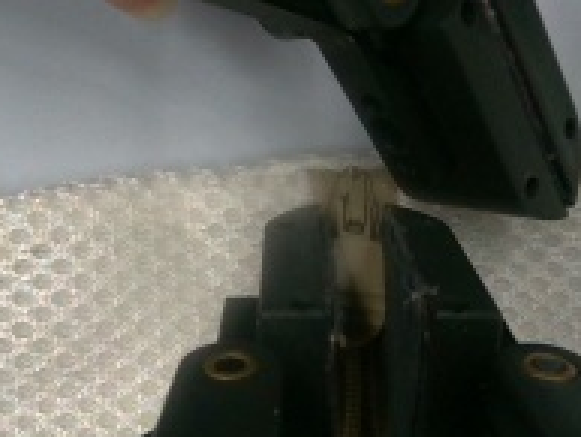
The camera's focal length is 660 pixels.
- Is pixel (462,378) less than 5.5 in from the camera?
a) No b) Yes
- b
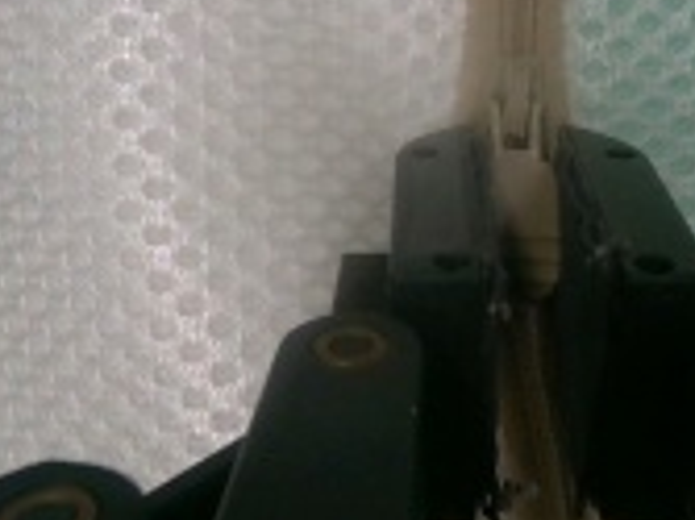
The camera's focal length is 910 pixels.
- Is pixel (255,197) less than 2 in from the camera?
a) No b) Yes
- a
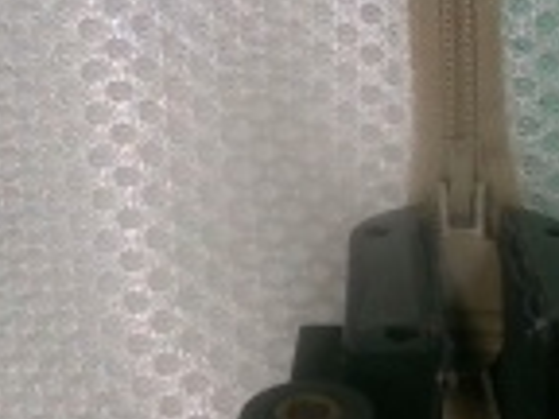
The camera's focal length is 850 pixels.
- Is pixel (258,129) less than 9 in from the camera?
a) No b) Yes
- b
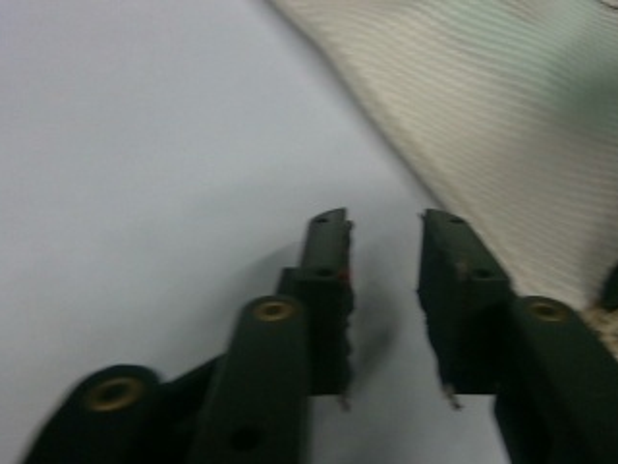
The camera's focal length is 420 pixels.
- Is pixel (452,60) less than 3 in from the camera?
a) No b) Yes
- a
